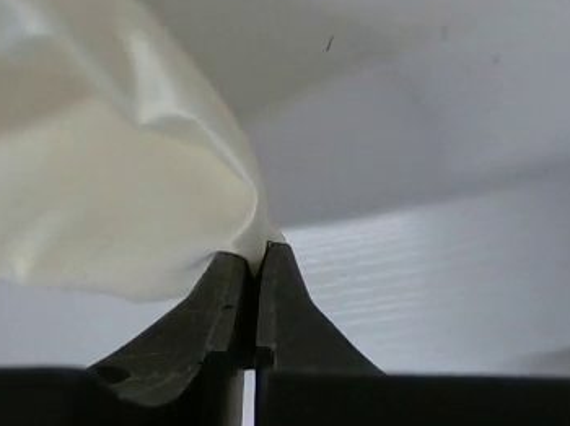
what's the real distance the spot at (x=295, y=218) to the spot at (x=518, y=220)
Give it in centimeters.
8.9 centimeters.
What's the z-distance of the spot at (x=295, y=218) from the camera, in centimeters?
27.1 centimeters.
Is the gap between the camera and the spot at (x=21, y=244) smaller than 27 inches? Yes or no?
Yes.
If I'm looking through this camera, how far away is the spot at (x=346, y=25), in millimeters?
256 millimeters.
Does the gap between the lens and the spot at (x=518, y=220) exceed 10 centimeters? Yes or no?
Yes.
